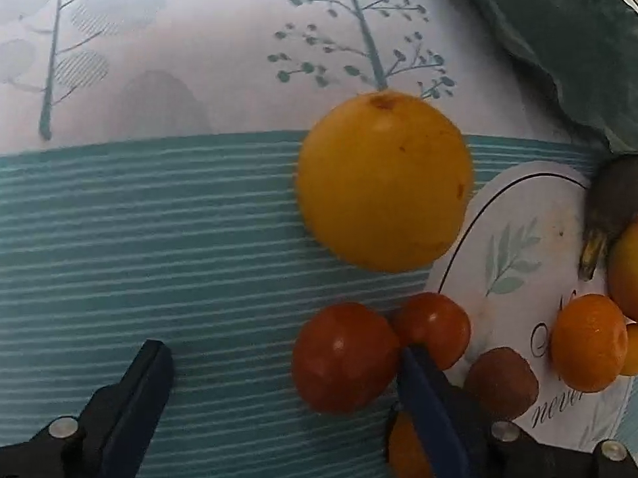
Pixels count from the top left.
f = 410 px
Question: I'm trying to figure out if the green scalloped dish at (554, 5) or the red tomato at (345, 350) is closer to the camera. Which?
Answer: the red tomato

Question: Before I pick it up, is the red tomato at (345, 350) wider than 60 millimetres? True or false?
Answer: false

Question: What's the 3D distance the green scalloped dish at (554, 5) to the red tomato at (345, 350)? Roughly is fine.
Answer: 26 centimetres

